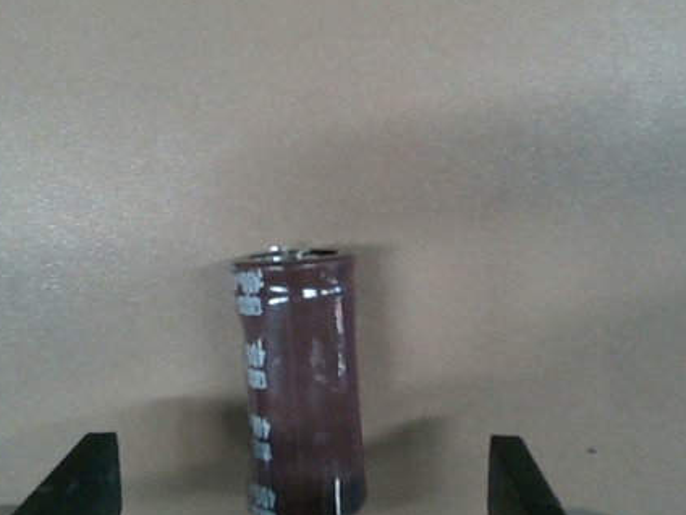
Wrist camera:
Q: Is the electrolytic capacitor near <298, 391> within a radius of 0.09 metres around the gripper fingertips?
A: Yes
